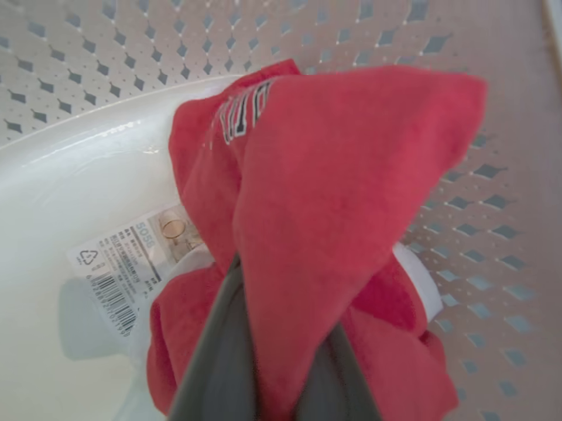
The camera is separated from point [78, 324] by 15.6 centimetres.
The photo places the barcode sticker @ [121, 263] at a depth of 16.2 centimetres.
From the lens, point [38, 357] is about 15.1 centimetres away.
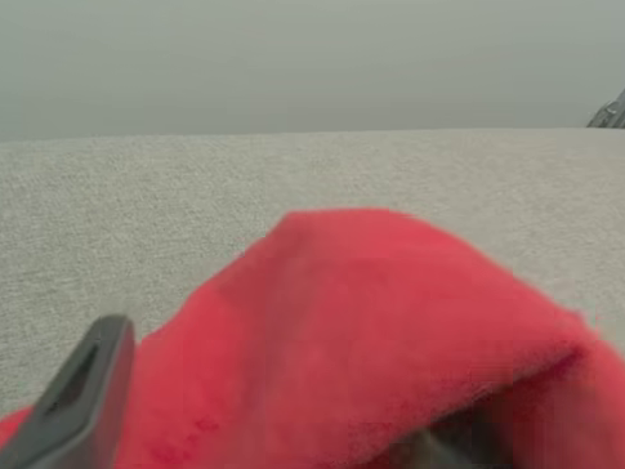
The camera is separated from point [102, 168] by 29.7 centimetres.
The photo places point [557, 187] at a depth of 41.4 centimetres.
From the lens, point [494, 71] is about 88.9 centimetres away.
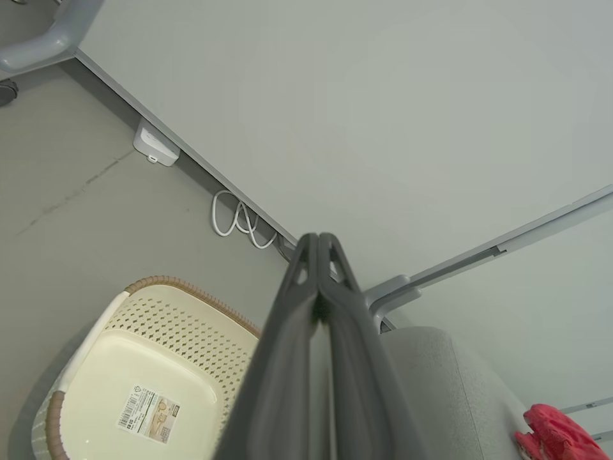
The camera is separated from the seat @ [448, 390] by 54.9 centimetres.
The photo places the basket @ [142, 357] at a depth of 49.2 centimetres.
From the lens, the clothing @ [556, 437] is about 47.7 centimetres away.
